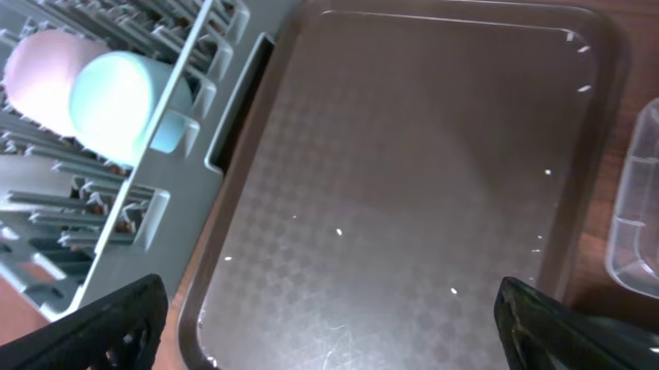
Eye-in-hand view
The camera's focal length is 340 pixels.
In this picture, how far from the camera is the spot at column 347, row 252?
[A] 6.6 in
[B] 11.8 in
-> B
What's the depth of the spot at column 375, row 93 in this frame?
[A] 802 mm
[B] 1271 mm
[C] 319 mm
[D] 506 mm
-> C
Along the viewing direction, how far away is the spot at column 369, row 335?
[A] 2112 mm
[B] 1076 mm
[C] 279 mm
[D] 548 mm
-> C
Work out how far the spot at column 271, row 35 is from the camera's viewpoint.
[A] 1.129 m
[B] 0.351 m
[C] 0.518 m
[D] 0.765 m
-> B
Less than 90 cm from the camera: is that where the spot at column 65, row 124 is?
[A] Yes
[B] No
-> A
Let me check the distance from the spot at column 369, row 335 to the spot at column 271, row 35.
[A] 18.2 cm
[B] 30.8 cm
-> B
